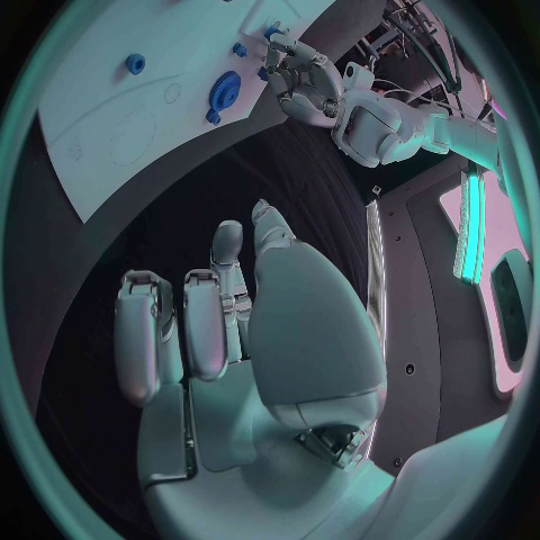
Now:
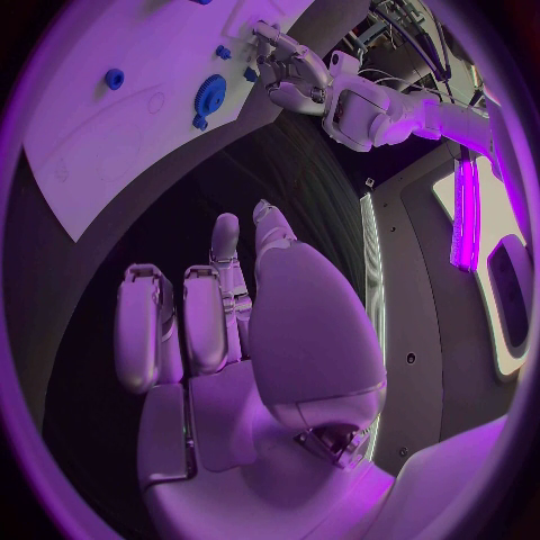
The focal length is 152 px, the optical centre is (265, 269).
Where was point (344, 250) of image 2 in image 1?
[348, 256]
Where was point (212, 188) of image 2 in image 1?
[220, 184]
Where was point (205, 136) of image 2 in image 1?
[217, 131]
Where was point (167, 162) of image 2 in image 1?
[179, 153]
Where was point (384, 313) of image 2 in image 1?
[385, 321]
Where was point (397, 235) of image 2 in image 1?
[402, 245]
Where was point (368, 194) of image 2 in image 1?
[374, 201]
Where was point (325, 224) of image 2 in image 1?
[331, 228]
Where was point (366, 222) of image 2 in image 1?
[371, 229]
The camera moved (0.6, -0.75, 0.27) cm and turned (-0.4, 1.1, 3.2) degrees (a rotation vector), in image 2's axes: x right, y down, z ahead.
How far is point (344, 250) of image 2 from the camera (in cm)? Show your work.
Match in image 1: (348, 256)
Lens distortion: too large to triangulate
Depth by eye ≈ 126.9 cm
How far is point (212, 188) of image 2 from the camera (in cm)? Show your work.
Match in image 1: (220, 184)
Lens distortion: too large to triangulate
Depth by eye ≈ 57.0 cm
